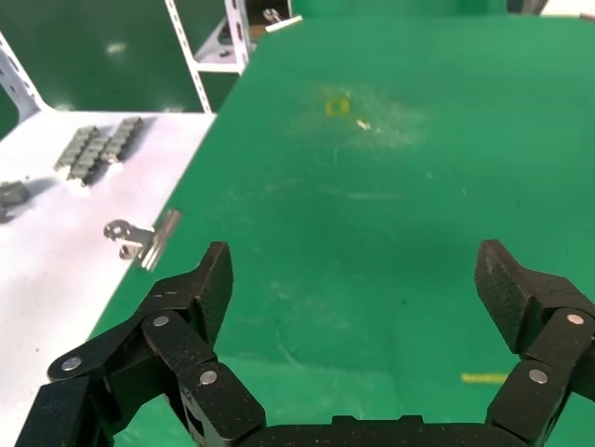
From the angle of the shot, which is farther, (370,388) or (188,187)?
(188,187)

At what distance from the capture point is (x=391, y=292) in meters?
0.38

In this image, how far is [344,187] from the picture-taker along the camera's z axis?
47.9 centimetres

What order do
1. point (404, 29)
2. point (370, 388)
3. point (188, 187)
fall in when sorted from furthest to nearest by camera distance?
point (404, 29) > point (188, 187) > point (370, 388)

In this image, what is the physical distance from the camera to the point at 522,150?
0.50 meters

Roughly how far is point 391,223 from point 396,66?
13.30 inches

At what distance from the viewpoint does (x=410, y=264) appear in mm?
399

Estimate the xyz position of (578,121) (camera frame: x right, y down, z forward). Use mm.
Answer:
(382, -139, 523)

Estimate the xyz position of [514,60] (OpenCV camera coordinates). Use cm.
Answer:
(35.4, -26.5, 63.7)

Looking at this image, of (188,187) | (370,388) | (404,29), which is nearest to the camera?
(370,388)

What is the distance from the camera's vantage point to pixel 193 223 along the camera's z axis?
460 millimetres

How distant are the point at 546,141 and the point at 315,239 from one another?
0.34 metres

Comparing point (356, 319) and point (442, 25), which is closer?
point (356, 319)

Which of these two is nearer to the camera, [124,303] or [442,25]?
[124,303]

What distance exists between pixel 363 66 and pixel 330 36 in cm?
11.9

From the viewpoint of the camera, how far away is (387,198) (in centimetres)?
46.2

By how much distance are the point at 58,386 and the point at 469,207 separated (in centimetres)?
43.2

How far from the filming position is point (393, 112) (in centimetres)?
57.0

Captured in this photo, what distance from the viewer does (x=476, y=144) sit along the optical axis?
1.674 ft

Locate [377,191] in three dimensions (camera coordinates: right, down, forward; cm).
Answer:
(9.5, -3.8, 47.0)

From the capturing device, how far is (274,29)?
76.5cm

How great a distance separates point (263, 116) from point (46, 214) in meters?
0.30

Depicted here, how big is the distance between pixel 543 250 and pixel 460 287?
0.10 m
